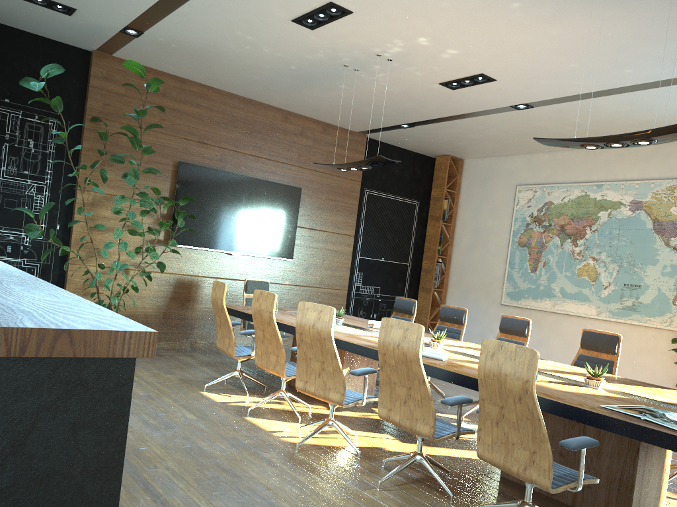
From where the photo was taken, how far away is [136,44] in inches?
270

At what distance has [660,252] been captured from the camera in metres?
8.05

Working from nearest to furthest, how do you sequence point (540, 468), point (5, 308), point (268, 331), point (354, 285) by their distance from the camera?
point (5, 308) → point (540, 468) → point (268, 331) → point (354, 285)

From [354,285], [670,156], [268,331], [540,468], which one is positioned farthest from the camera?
[354,285]

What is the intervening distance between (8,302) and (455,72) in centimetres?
598

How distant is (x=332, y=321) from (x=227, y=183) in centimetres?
475

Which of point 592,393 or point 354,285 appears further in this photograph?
point 354,285

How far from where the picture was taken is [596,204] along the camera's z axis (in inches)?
347

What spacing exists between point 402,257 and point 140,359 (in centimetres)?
538

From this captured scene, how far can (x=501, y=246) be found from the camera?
400 inches

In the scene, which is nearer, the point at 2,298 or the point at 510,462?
the point at 2,298

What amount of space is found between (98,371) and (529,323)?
5.68 m

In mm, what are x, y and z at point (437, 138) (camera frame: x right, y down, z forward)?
(1625, -2331, 9629)

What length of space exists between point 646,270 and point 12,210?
814 cm

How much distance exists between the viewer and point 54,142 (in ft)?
23.5

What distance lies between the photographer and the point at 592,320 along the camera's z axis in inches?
344

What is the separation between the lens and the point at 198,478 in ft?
12.0

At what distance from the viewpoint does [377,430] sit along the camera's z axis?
526 centimetres

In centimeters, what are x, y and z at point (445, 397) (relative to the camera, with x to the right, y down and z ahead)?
(132, 143, 717)

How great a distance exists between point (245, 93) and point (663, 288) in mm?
6394

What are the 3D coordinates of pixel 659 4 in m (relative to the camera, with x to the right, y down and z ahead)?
(2.45, -2.11, 4.48)

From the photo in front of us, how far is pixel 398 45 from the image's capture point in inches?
233

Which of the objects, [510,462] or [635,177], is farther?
[635,177]
